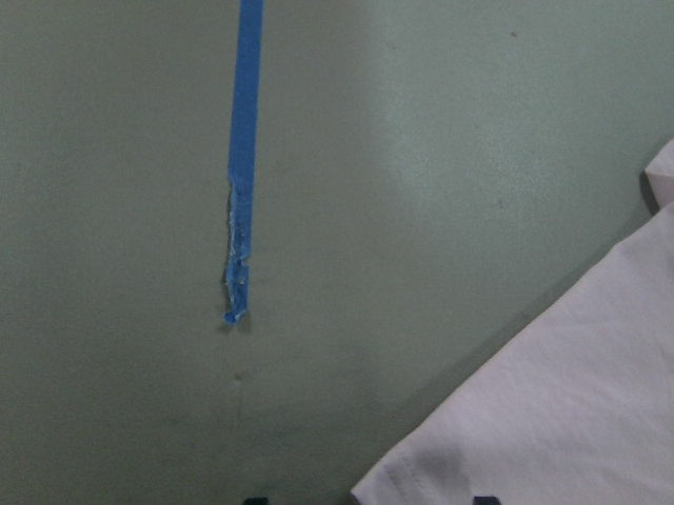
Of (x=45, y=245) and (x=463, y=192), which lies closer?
(x=45, y=245)

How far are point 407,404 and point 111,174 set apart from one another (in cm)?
13.5

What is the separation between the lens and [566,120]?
215 millimetres

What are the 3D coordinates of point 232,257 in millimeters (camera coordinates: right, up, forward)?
(-38, -1, 175)

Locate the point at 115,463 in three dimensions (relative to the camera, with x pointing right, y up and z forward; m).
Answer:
(-0.068, -0.064, 0.149)

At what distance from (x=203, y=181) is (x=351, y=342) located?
0.082 meters

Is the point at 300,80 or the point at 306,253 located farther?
the point at 300,80

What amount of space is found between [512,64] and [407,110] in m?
0.058

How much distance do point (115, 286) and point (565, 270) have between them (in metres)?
0.166

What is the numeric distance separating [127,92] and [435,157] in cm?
12.6

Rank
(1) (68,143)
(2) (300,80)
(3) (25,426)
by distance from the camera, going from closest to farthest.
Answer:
1. (3) (25,426)
2. (1) (68,143)
3. (2) (300,80)

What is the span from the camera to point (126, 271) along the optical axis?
0.556 ft

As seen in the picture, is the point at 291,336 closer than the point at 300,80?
Yes

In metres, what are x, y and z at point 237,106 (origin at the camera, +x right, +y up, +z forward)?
(-0.040, 0.060, 0.198)

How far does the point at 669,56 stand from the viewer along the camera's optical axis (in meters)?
0.236

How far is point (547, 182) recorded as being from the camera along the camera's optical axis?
0.202 metres

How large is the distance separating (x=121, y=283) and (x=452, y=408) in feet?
0.394

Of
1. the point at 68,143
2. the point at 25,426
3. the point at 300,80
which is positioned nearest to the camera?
the point at 25,426

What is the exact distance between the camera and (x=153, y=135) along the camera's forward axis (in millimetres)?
189

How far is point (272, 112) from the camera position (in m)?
0.199

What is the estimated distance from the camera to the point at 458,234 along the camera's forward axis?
0.622ft

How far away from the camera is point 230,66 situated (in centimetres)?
20.4

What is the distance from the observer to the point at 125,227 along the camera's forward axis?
175 mm
